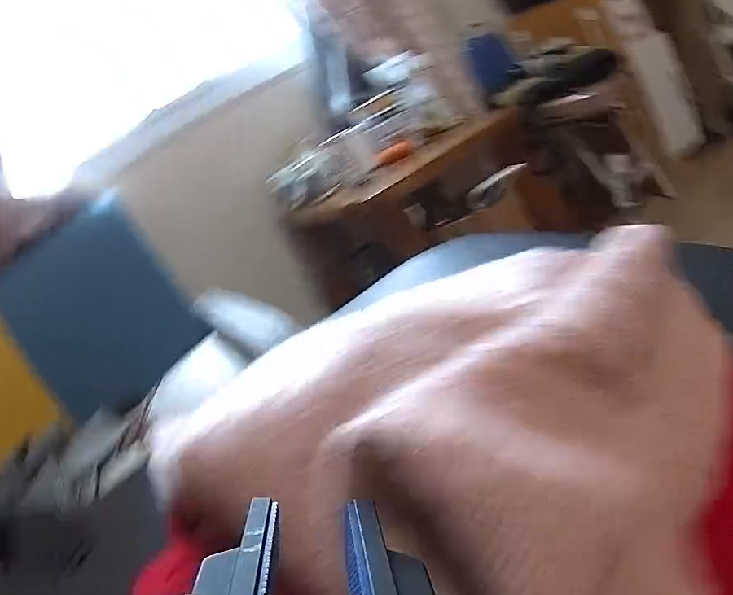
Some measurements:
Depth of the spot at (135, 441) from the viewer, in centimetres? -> 77.3
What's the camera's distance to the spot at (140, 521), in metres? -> 0.391
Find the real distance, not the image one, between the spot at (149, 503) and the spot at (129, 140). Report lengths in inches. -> 46.8
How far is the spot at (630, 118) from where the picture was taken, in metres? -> 1.488
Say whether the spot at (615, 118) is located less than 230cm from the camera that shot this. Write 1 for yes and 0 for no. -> 1
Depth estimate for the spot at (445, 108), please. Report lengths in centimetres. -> 133.8
